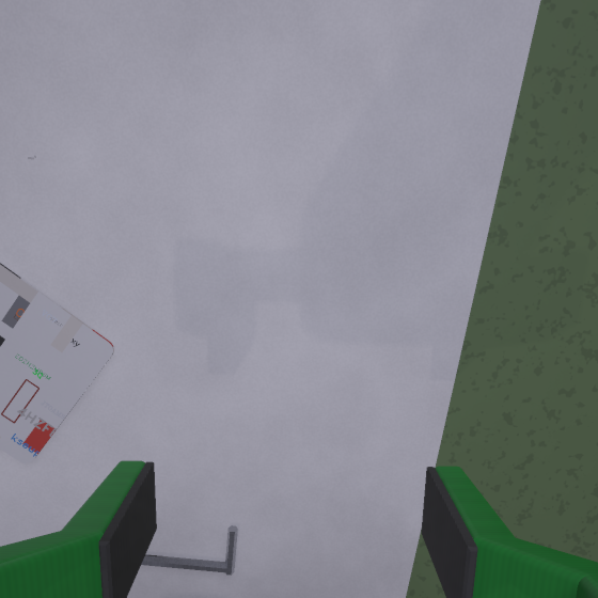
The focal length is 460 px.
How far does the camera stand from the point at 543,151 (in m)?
0.13

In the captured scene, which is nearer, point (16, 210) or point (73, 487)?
point (16, 210)

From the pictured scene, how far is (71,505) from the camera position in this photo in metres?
0.16

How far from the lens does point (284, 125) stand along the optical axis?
0.427 feet

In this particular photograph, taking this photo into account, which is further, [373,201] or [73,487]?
[73,487]

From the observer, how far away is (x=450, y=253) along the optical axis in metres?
0.14

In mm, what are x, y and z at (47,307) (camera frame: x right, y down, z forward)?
(-78, 2, 142)

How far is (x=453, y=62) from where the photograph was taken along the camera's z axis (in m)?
0.13

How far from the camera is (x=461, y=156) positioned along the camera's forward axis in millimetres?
132

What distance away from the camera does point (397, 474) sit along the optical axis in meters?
0.15

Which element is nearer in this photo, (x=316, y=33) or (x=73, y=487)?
(x=316, y=33)

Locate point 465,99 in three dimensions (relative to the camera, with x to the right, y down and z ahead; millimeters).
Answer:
(47, -56, 128)

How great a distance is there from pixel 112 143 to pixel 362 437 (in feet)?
0.39

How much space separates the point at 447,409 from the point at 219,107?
0.12 metres

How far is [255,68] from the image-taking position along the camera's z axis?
0.416 ft

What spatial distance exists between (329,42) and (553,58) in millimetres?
62

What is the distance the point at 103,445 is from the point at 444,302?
12.1cm
